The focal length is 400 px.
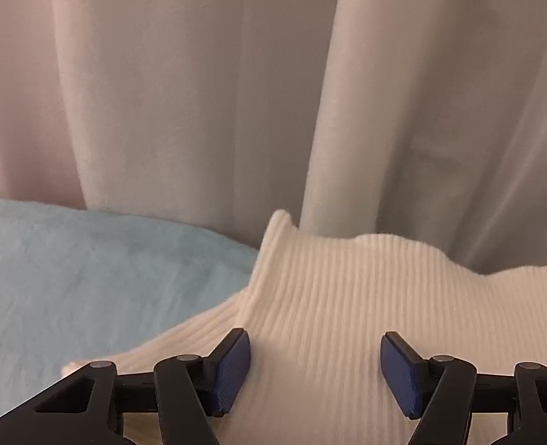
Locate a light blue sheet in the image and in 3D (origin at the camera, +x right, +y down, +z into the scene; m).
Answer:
(20, 276), at (-0.160, 0.031, 0.209)

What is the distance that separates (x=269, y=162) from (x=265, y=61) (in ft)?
0.22

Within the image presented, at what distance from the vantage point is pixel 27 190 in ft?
0.99

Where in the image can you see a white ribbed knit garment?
(343,297)

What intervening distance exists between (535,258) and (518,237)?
1.31 inches

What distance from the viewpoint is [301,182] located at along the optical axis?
0.845 feet

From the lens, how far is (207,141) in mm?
250

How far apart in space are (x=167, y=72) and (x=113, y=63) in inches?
1.46

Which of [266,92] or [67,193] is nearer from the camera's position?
[266,92]

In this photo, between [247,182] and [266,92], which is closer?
[266,92]

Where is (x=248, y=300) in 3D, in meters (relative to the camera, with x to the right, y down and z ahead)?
(-0.011, 0.033, 0.162)

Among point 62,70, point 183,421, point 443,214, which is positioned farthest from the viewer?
point 443,214

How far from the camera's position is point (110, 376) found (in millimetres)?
86

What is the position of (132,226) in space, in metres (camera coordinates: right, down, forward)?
(-0.099, 0.002, 0.262)

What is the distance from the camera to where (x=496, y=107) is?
21.2 centimetres

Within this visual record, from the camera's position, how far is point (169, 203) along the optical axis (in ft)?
0.92

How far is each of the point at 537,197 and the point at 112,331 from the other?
0.951 feet

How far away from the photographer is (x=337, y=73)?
0.19 meters

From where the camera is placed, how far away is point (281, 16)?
19.6cm
